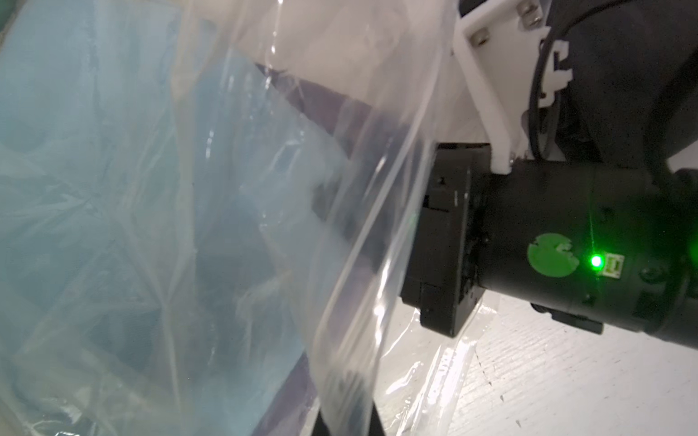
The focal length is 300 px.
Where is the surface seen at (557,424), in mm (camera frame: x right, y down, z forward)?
(146, 135, 213)

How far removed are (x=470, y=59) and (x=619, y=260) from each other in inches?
3.37

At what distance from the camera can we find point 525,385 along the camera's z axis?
217 millimetres

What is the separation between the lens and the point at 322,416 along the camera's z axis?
75mm

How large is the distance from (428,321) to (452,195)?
5.4cm

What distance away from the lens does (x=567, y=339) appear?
218 mm

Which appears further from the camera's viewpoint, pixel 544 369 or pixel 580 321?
pixel 544 369

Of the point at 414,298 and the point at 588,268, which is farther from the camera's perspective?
the point at 414,298

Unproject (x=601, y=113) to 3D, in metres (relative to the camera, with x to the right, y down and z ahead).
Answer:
(0.181, -0.071, 0.218)

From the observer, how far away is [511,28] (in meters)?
0.11

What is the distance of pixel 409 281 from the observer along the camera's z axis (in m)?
0.14

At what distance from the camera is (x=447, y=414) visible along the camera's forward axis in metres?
0.22

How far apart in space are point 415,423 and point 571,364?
0.385ft

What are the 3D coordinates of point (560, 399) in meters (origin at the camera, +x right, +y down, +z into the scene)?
(0.149, 0.120, 0.215)

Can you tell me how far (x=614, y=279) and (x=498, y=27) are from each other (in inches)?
3.72

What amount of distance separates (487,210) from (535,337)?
152 mm

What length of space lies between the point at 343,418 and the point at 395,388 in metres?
0.17

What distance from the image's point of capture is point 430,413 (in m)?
0.22

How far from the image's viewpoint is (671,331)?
99 mm

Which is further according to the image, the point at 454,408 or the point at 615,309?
the point at 454,408

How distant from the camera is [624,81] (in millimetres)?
216
